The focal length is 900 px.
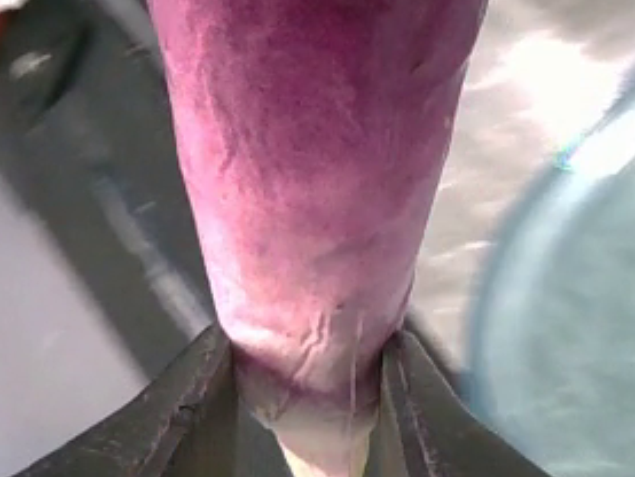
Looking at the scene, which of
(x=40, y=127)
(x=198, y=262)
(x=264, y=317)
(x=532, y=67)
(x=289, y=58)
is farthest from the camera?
(x=40, y=127)

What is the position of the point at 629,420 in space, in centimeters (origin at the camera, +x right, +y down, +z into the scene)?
(10.3, 6.0, 29.5)

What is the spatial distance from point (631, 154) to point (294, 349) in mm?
192

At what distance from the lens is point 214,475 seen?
0.346ft

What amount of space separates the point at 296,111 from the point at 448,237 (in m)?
0.240

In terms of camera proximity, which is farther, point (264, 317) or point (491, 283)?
point (491, 283)

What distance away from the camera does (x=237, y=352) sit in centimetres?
13.1

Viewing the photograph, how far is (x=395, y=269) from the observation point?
0.123 metres

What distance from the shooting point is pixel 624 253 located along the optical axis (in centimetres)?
29.0

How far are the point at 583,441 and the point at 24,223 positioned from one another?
0.322m

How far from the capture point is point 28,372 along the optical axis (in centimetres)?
50.8

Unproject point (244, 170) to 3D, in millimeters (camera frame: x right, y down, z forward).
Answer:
(-9, -8, 106)

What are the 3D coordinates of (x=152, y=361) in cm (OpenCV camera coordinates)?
(-7.9, 5.9, 43.7)

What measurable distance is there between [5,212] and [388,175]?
43.7 centimetres

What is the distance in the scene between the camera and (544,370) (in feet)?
1.026

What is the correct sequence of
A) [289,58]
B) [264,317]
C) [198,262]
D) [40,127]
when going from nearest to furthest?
[289,58] → [264,317] → [198,262] → [40,127]

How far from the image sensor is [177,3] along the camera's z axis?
0.093m

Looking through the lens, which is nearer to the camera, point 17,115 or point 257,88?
point 257,88

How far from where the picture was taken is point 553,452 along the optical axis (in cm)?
31.4

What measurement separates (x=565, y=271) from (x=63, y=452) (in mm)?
238

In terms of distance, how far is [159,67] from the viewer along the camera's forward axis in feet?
1.352

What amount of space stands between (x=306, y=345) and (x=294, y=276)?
0.015 meters
